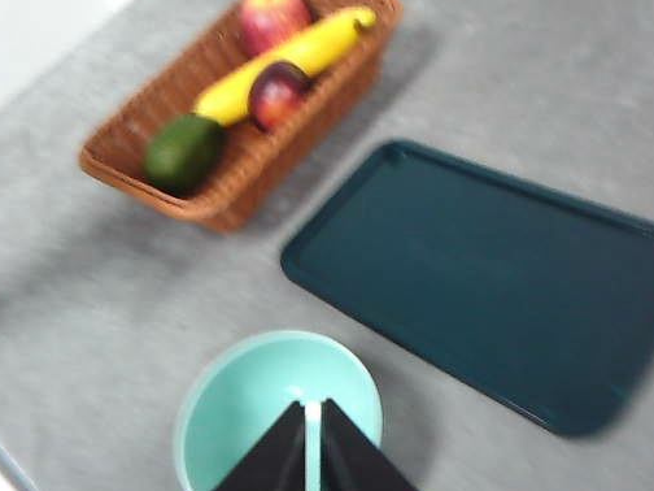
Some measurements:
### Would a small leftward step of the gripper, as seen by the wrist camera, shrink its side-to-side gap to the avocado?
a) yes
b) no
a)

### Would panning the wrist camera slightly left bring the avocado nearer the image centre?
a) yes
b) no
a)

